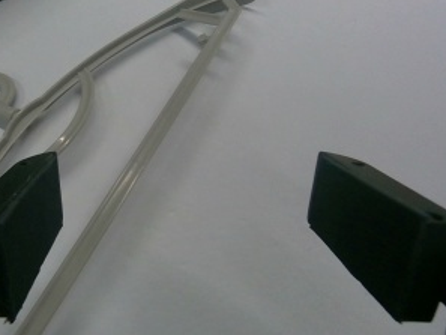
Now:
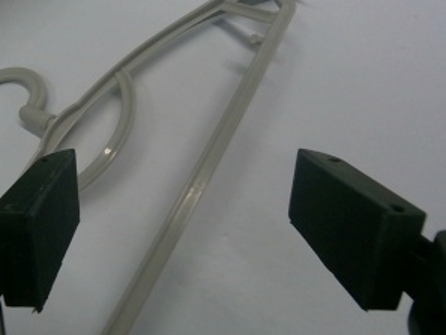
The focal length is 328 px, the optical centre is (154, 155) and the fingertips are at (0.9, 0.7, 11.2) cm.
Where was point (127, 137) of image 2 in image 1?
[82, 127]
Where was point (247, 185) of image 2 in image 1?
[195, 166]
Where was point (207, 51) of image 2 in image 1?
[166, 54]
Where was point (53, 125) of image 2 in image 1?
[17, 117]
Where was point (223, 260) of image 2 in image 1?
[170, 233]
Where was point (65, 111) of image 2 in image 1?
[28, 105]
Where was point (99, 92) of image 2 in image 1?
[62, 89]
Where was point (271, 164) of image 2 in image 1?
[219, 148]
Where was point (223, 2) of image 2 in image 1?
[179, 10]
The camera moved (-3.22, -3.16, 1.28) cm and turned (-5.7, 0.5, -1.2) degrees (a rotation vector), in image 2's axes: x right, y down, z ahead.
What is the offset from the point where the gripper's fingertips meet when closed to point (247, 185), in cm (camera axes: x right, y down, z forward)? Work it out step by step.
In image 1: (195, 166)
Lens distortion: small
Corrected for the turn = (195, 166) rotated by (5.7, -0.5, 1.2) degrees = (192, 134)
Shift in x = 192 - 247 = -55 px
Pixels from centre = 192 - 154 = 38 px
Depth = (focal length · move right - pixels from centre · move ahead) / shift = (328 · (-3.22) - 38 · 1.28) / (-55) = (-1056.16 - 48.64) / (-55) = -1104.8 / (-55) = 20.1 cm
Right of the camera = (x - centre x) · depth / focal length = (247 - 154) · 20.1 / 328 = 5.7 cm
Down from the camera = (y - centre y) · depth / focal length = (185 - 155) · 20.1 / 328 = 1.8 cm
Offset = (right, down, depth) - fingertips = (5.7, 1.8, 20.1) - (0.9, 0.7, 11.2) = (4.8, 1.1, 8.9) cm
Between the fingers? no
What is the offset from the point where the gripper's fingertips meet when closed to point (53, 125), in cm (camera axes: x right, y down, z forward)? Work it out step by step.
In image 1: (17, 117)
Lens distortion: small
Corrected for the turn = (17, 117) rotated by (5.7, -0.5, 1.2) degrees = (12, 80)
Shift in y = 80 - 125 = -45 px
Pixels from centre = 80 - 155 = -75 px
Depth = (focal length · move down - pixels from centre · move ahead) / shift = (328 · (-3.16) - (-75) · 1.28) / (-45) = (-1036.48 - (-96)) / (-45) = -940.48 / (-45) = 20.9 cm
Right of the camera = (x - centre x) · depth / focal length = (53 - 154) · 20.9 / 328 = -6.4 cm
Down from the camera = (y - centre y) · depth / focal length = (125 - 155) · 20.9 / 328 = -1.9 cm
Offset = (right, down, depth) - fingertips = (-6.4, -1.9, 20.9) - (0.9, 0.7, 11.2) = (-7.3, -2.6, 9.7) cm
Between the fingers? no
